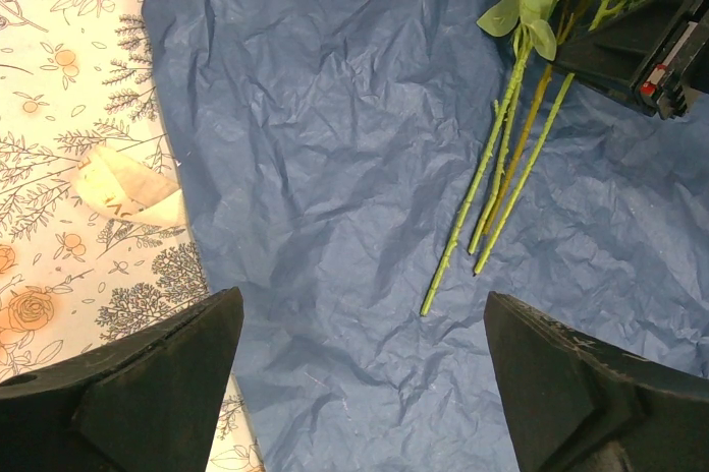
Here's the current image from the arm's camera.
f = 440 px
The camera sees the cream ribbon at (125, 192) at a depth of 30 centimetres.
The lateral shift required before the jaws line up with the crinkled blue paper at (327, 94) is 3 centimetres left.
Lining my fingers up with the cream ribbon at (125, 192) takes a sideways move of 17 centimetres left.
